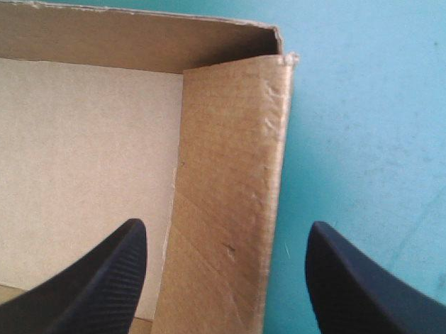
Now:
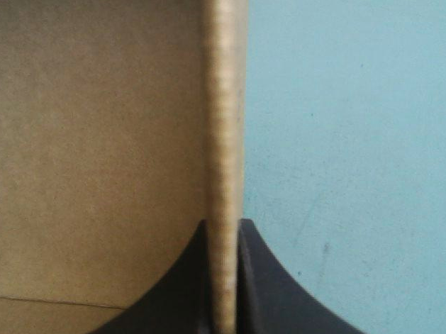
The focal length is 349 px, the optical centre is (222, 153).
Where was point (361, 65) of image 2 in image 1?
out of view
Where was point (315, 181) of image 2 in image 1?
[429, 172]
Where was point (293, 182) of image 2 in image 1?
[386, 173]
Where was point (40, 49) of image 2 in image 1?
out of view
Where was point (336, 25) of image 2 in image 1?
out of view
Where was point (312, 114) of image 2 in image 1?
[434, 42]
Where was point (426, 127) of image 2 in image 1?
out of view
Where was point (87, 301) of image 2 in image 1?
out of view
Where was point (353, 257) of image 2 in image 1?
out of view
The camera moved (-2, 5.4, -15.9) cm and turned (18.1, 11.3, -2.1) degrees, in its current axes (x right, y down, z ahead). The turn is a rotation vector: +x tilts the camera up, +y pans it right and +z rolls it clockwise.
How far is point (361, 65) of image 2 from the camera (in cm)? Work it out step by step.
In image 1: out of view, so can't triangulate
Depth ≈ 41.7 cm
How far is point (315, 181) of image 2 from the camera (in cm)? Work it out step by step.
In image 1: (429, 172)
Lens distortion: small
Without the rotation = (429, 172) rotated by (-18.1, -11.3, 2.1) degrees = (352, 288)
Disparity in y = 288 − 181 = 107 px
Pixels from centre = 288 − 153 = 135 px
Depth = (focal length × move down − pixels from centre × move ahead) ÷ disparity = (349 × 5.4 − 135 × (-15.9)) ÷ 107 = (1884.6 − (-2146.5)) ÷ 107 = 4031.1 ÷ 107 = 37.7 cm
